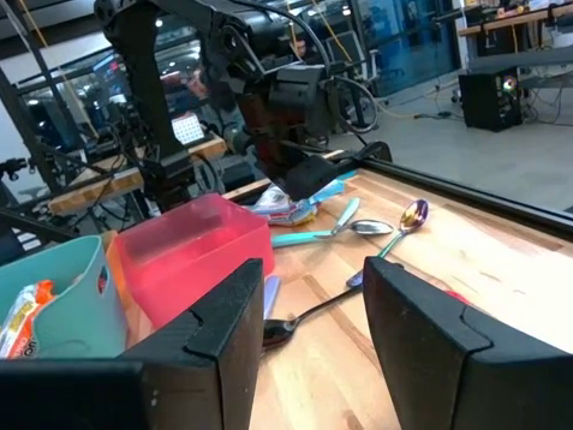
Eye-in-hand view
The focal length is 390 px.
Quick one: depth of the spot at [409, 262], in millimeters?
Close to 441mm.
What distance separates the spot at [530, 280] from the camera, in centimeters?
Approximately 35.7cm.
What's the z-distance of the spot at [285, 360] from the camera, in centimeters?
I'd estimate 35.7cm.
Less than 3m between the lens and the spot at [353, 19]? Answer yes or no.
no
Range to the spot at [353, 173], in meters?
Maybe 0.781m.
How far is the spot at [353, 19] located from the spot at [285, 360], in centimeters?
~508.3cm
